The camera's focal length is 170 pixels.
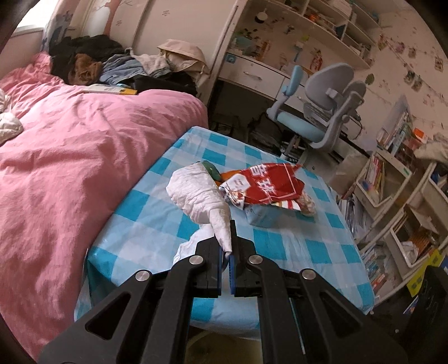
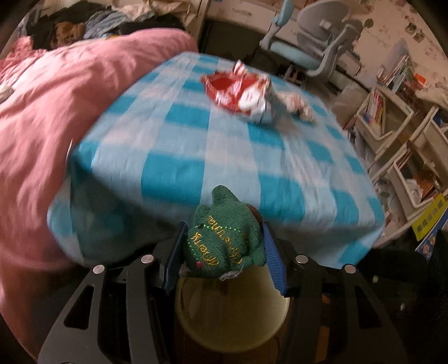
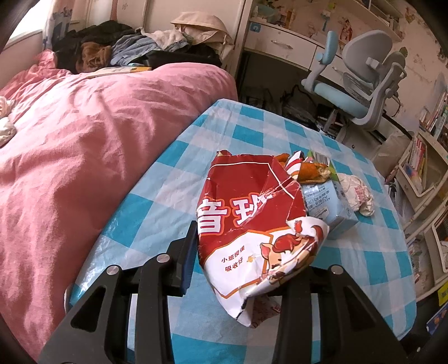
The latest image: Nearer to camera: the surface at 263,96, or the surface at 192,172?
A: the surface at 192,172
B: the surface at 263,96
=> A
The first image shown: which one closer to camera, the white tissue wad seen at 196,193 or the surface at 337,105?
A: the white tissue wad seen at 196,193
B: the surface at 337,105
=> A
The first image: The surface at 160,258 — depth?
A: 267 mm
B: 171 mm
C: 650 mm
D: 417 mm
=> B
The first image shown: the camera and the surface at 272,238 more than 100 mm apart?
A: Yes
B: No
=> A
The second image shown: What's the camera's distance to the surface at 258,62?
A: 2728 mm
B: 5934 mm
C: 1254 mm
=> C
